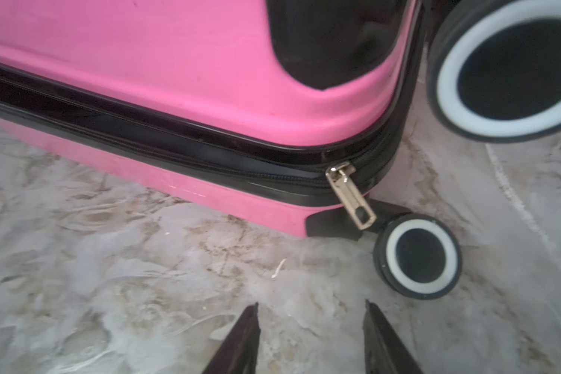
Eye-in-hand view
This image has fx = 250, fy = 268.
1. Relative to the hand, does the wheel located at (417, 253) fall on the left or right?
right
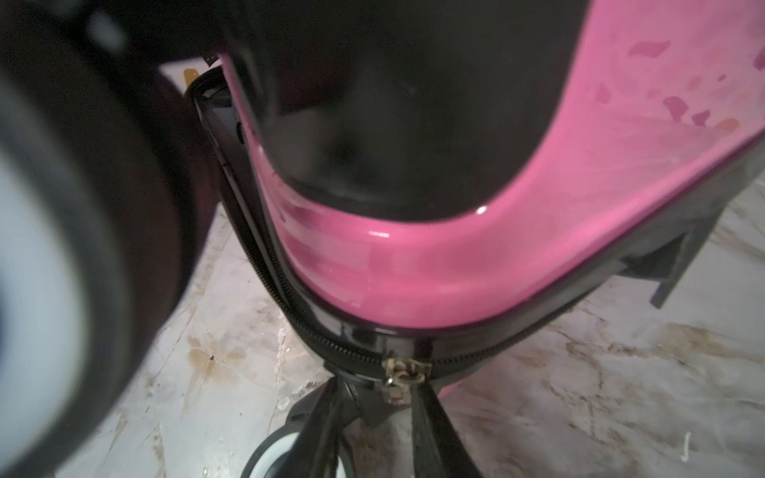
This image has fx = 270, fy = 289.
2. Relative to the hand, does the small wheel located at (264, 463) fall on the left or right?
left
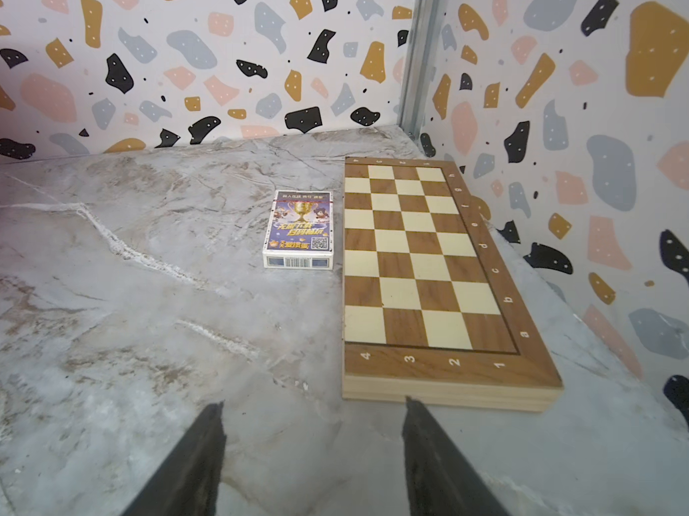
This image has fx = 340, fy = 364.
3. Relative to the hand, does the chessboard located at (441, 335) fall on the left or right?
right
